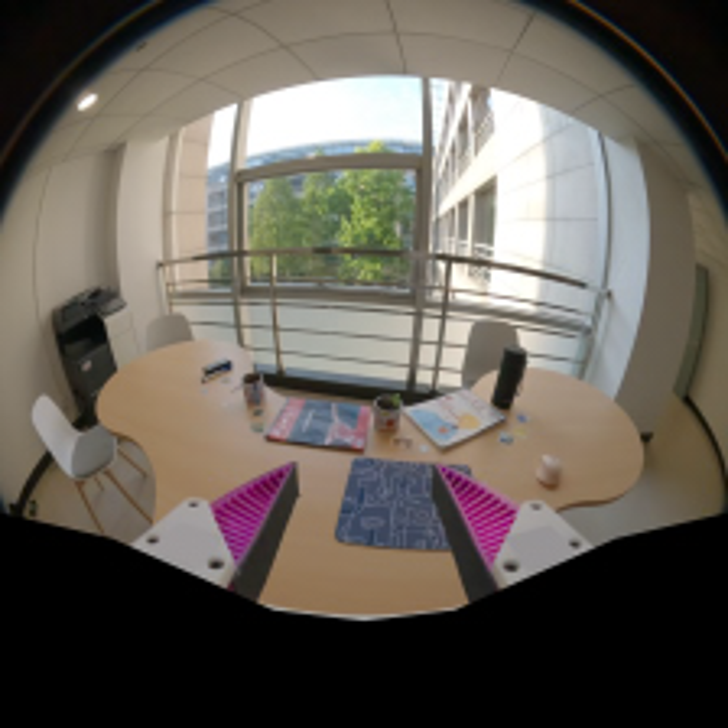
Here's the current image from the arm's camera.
Tell me whether pixel <307, 518> is closer to the camera than pixel <355, 336>. Write 1 for yes and 0 for no. 1
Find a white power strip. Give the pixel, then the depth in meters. This image doesn't seem to have a white power strip in it.
Of the cup at pixel <255, 388> and pixel <268, 219>, which has the smaller depth? The cup at pixel <255, 388>
For the patterned mat and pixel <398, 310>, whose distance to the camera is larger? Pixel <398, 310>
Can you tell how far pixel <251, 229> is from the camera? Measure in meters. 2.07 metres
Estimate how far from the lens the wooden table at pixel <196, 424> is. Measure in meters. 0.78 metres
